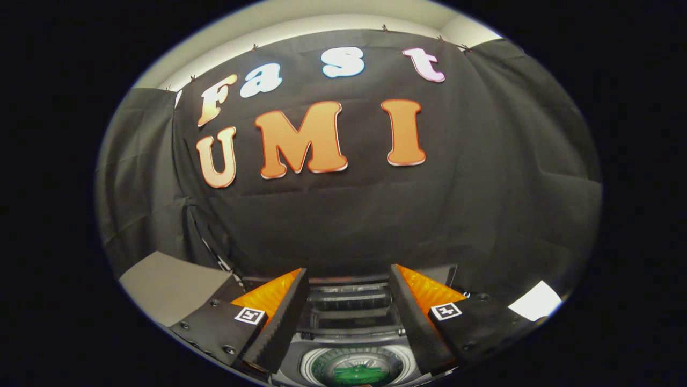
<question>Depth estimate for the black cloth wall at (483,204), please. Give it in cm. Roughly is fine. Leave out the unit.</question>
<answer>67</answer>
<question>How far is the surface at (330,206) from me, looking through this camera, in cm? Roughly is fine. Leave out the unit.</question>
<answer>74</answer>
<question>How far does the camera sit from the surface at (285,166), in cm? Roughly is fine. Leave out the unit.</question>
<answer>71</answer>
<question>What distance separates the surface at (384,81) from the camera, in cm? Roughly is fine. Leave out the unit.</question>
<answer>58</answer>
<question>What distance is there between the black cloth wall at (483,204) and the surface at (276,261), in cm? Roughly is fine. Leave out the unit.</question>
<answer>113</answer>
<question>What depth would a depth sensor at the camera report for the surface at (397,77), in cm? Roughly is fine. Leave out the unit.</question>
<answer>57</answer>
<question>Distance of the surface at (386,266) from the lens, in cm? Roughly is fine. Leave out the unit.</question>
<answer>79</answer>
